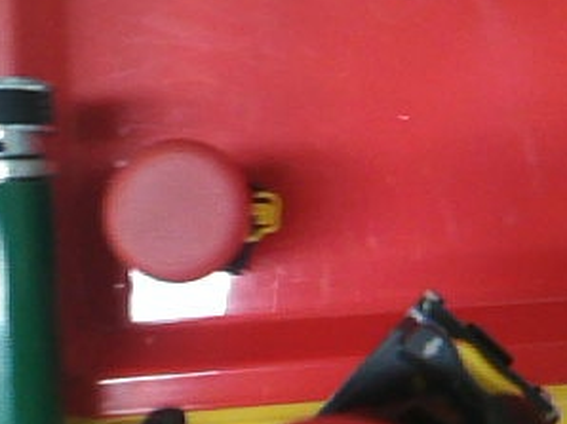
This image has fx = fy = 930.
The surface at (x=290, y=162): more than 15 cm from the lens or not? Yes.
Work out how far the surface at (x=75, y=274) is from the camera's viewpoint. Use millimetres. 318 mm.
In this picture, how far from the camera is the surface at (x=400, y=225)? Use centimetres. 32.0 cm.
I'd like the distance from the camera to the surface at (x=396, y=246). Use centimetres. 32.0 cm.
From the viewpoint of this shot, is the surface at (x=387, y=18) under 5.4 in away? No.
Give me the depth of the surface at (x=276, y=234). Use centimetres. 32.1 cm.
